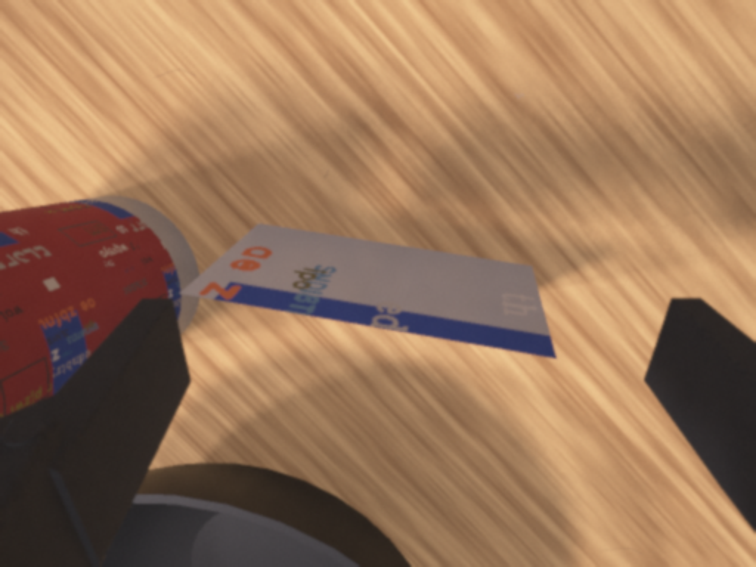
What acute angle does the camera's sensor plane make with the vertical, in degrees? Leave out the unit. 72
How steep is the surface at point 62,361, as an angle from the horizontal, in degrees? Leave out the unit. 90
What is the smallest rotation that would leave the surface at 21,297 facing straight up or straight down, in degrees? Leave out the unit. 90
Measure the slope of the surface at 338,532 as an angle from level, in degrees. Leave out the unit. 75
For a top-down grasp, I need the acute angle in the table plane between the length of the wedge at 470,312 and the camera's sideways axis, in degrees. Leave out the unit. 7
